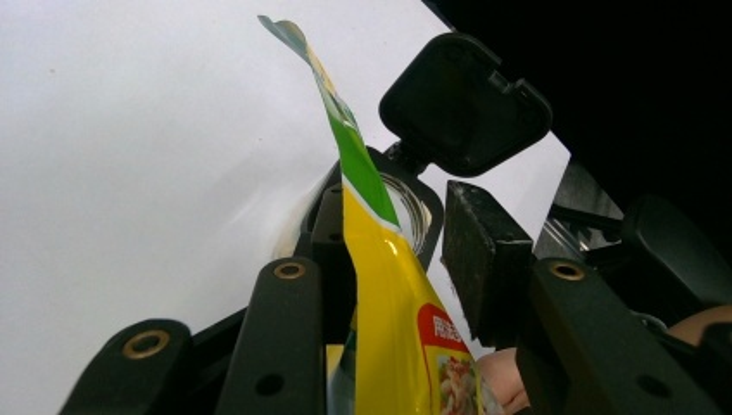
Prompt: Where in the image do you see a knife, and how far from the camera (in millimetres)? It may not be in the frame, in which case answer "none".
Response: none

Prompt: What is the true 3D distance from the spot at pixel (482, 215) to the spot at pixel (496, 324), in millimetres?
Response: ~25 mm

Prompt: How far away does the bag sit from the point where this was shot, in millimetres? It may not be in the frame, in which case answer "none".
Response: ~80 mm

